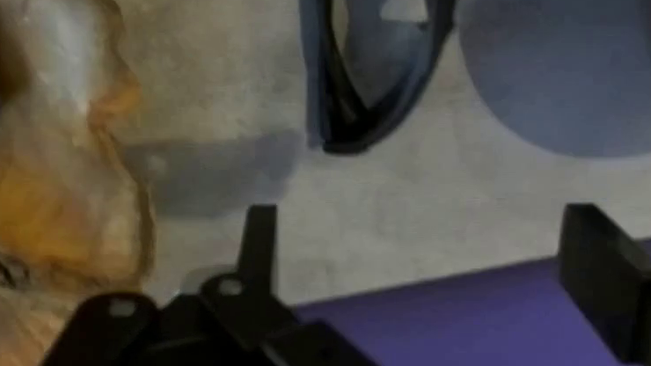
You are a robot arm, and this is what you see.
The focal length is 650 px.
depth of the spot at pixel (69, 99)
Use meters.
I'd say 0.207 m.
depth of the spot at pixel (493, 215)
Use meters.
I'd say 0.335 m.
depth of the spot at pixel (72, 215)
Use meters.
I'd say 0.235 m.
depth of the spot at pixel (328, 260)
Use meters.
I'd say 0.331 m.
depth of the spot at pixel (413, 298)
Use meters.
I'd say 0.364 m.
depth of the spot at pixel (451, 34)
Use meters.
I'd say 0.264 m.
